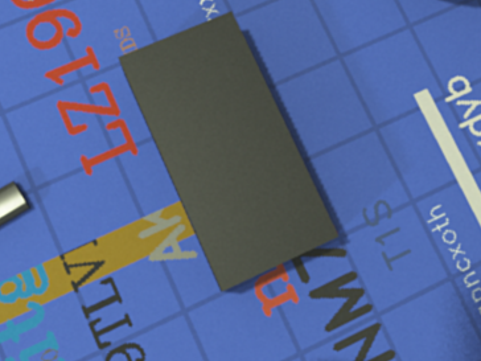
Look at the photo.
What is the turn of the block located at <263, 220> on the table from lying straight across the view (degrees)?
65 degrees.
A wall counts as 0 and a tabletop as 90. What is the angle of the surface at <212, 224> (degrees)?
90 degrees.
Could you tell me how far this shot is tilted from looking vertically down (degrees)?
9 degrees.
